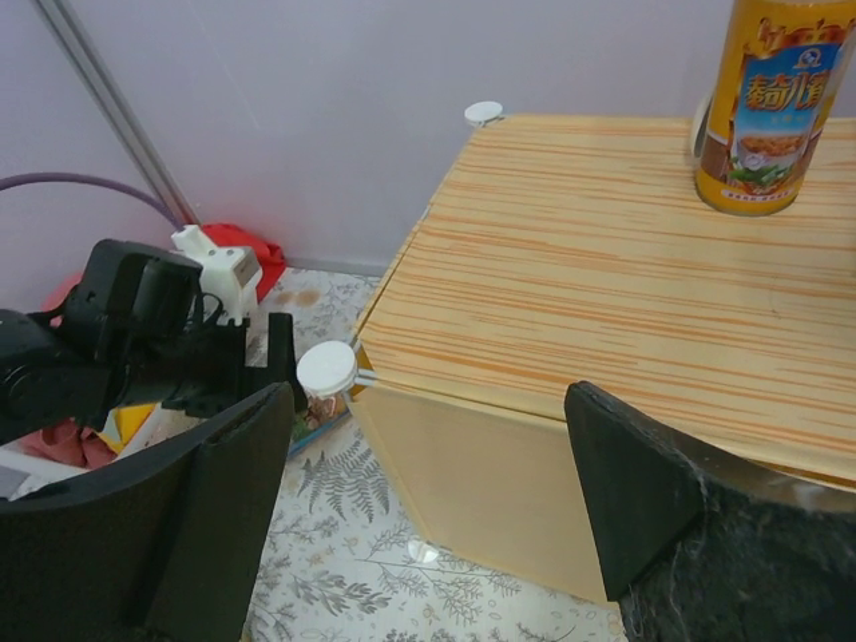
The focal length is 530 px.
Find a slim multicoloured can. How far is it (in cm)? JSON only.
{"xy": [785, 56], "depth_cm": 27.1}
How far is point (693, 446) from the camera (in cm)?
9.5
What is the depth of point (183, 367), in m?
0.404
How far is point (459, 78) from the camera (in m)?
0.591
